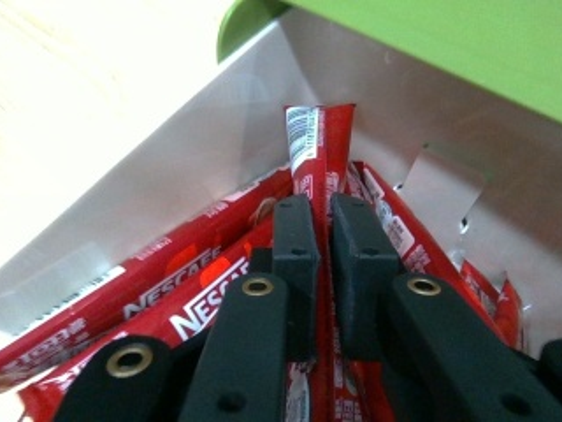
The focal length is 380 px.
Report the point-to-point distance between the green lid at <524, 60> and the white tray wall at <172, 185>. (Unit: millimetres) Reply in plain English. They're about 98 mm apart.
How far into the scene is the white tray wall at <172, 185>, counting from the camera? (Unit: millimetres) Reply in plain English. Roughly 114 mm from the viewpoint.
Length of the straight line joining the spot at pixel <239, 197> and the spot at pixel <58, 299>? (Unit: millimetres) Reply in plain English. 65 mm or so.
